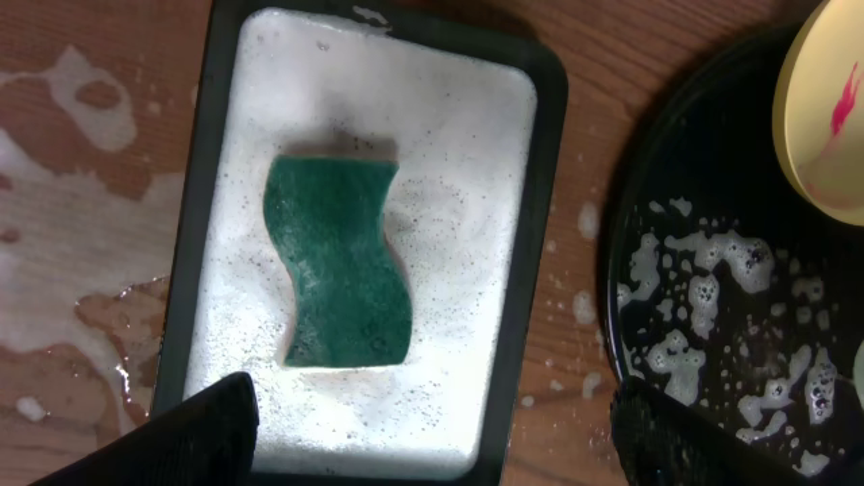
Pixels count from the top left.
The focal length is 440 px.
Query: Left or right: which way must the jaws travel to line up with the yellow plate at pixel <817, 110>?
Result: Right
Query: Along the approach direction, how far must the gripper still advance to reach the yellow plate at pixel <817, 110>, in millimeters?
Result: 239 millimeters
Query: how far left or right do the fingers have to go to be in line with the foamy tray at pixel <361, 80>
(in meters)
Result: Left by 0.042 meters
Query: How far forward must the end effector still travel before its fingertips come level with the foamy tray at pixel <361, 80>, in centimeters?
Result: 19.2 centimeters
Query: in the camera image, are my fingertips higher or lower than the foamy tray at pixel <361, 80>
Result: Lower
